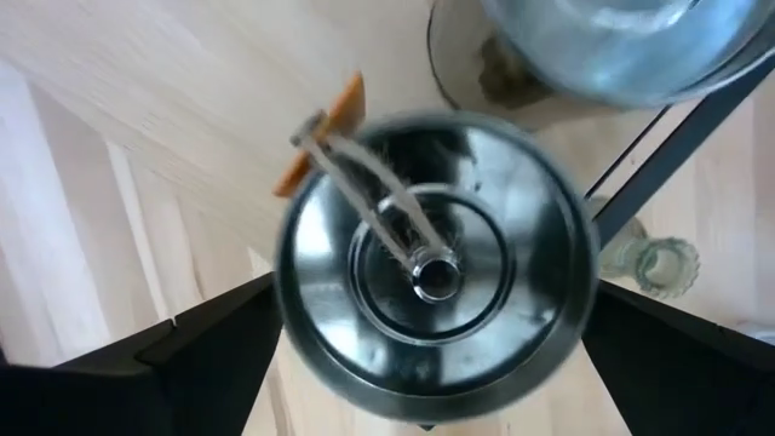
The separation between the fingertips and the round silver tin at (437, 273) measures 0.03 m.
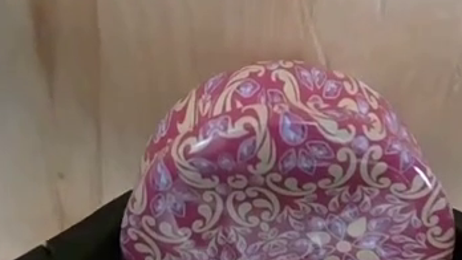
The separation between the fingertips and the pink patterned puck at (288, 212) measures 0.04 m.
